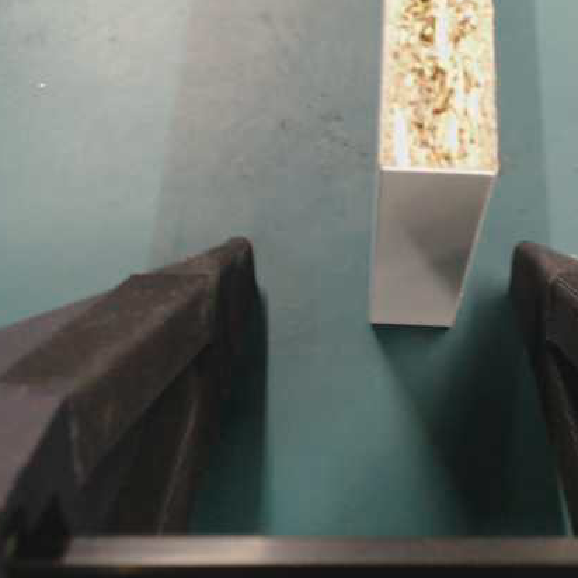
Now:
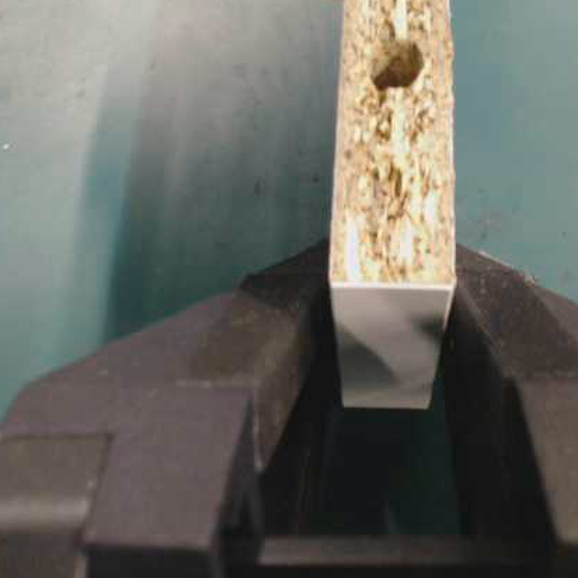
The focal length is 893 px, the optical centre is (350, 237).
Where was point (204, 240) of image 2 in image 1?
[230, 173]
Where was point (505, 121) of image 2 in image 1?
[519, 67]
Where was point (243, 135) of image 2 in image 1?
[268, 77]
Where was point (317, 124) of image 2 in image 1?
[339, 68]
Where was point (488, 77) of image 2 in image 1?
[503, 27]
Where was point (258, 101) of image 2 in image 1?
[283, 47]
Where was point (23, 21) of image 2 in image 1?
out of view
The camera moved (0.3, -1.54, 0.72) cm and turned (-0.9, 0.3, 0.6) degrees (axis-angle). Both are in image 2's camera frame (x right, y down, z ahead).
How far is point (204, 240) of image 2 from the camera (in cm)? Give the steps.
Match in image 1: (230, 173)
Lens distortion: small
Corrected for the turn = (230, 173) rotated by (0.9, -0.3, -0.6) degrees = (224, 160)
Disparity in y = 160 − 240 = -80 px
Pixels from centre = 160 − 237 = -77 px
Depth = (focal length × move down − pixels from centre × move ahead) ÷ disparity = (893 × (-1.54) − (-77) × 0.72) ÷ (-80) = (-1375.22 − (-55.44)) ÷ (-80) = -1319.78 ÷ (-80) = 16.5 cm
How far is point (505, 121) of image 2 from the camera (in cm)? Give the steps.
Match in image 1: (519, 67)
Lens distortion: small
Corrected for the turn = (519, 67) rotated by (0.9, -0.3, -0.6) degrees = (513, 51)
Disparity in y = 51 − 121 = -70 px
Pixels from centre = 51 − 237 = -186 px
Depth = (focal length × move down − pixels from centre × move ahead) ÷ disparity = (893 × (-1.54) − (-186) × 0.72) ÷ (-70) = (-1375.22 − (-133.92)) ÷ (-70) = -1241.3 ÷ (-70) = 17.7 cm
